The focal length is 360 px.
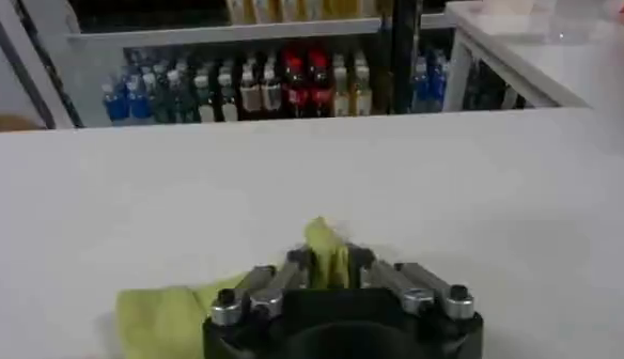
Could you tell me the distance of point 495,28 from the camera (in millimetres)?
648

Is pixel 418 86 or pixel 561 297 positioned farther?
pixel 418 86

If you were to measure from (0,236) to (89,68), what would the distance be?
3.317 feet

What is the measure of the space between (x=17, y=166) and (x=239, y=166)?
0.211 meters

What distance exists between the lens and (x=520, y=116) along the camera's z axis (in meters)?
0.362

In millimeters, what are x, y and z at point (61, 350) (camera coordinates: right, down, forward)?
(-131, 89, 185)

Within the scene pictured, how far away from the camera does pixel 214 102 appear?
1137mm

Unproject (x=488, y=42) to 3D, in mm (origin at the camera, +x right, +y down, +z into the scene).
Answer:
(320, -248, 630)

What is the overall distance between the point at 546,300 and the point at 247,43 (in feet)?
4.141

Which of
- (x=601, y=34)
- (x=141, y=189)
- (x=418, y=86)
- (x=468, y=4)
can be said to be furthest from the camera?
(x=418, y=86)

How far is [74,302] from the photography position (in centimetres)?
20.9

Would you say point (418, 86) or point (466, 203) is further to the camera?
point (418, 86)

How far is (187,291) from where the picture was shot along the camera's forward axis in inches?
8.16

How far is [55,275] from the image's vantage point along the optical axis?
0.227m

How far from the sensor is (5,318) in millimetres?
203

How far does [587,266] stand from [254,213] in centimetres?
21.9

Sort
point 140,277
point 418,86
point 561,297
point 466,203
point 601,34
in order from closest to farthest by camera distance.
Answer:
point 561,297, point 140,277, point 466,203, point 601,34, point 418,86

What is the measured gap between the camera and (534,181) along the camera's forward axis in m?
0.276

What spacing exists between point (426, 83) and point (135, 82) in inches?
35.74

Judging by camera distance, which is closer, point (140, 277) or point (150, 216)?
point (140, 277)

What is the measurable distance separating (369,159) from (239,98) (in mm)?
899

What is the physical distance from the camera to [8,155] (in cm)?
35.1

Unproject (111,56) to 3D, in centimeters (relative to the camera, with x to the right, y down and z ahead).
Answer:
(-64.9, -39.9, 116.1)
